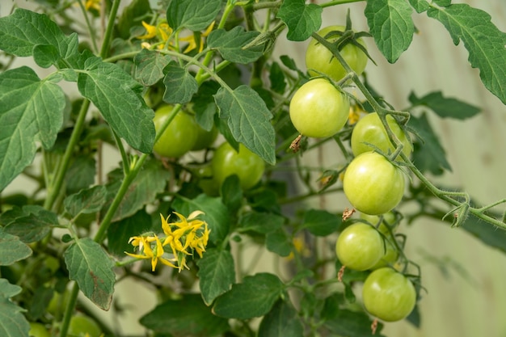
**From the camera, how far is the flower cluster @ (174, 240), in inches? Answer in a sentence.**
I'd say 31.7 in.

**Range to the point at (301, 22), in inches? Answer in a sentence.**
The point at (301, 22) sits about 29.3 in away.

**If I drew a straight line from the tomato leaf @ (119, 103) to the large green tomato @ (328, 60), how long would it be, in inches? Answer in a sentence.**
The distance is about 7.0 in.

